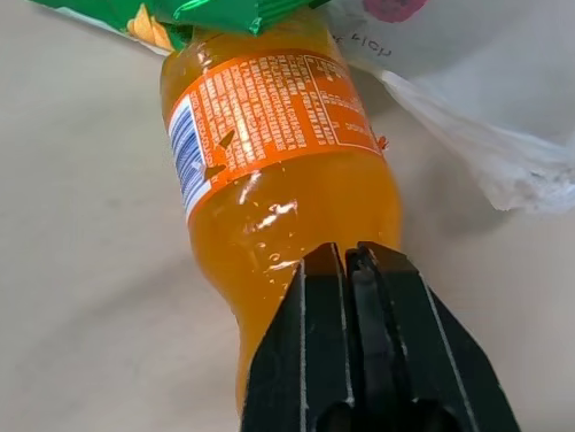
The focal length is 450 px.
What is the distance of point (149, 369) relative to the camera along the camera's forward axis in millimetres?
124

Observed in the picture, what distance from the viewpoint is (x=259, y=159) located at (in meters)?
0.106

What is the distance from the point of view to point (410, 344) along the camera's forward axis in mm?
60

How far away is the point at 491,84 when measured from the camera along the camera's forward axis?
0.164m

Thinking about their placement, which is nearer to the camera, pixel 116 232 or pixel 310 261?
pixel 310 261

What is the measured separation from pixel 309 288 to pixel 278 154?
0.043 meters

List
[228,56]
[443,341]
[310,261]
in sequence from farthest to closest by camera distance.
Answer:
[228,56] → [310,261] → [443,341]

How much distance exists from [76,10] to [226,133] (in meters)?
0.112

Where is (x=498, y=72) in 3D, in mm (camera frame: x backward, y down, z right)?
(-167, -54, 80)

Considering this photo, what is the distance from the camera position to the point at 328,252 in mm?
89

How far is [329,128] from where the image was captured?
0.362 feet

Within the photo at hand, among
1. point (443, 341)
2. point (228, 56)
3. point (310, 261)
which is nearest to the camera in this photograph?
point (443, 341)

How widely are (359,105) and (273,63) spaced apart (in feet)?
0.087

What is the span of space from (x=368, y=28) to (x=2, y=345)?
16.6 centimetres

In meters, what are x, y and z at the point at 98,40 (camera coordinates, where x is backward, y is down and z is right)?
(-0.183, -0.070, -0.076)

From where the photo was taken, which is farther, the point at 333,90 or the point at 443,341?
the point at 333,90

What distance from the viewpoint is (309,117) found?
11.0 cm

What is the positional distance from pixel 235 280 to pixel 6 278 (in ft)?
0.255

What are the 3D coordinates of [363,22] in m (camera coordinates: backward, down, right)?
(-0.179, -0.077, 0.030)

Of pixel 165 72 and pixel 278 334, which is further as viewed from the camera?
pixel 165 72

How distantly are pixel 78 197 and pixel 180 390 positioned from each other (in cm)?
7.3

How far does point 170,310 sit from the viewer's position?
5.20 inches

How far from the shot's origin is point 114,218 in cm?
14.7
